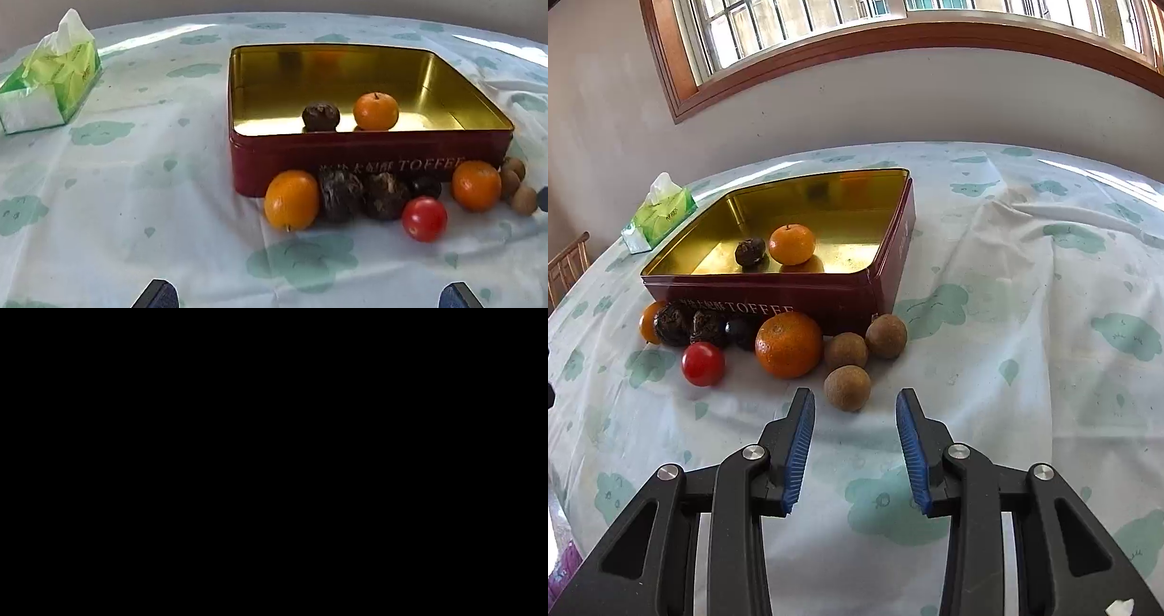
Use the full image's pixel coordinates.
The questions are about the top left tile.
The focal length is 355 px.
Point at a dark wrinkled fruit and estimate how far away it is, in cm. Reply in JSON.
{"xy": [321, 116], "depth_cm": 31.1}
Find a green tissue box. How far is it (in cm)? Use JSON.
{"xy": [47, 84], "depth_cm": 28.1}
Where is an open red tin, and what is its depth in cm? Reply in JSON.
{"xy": [363, 163], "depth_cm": 25.2}
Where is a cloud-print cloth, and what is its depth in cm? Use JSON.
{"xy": [133, 233], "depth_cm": 21.7}
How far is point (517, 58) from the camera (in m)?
0.597
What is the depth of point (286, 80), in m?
0.387
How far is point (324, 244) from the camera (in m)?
0.224
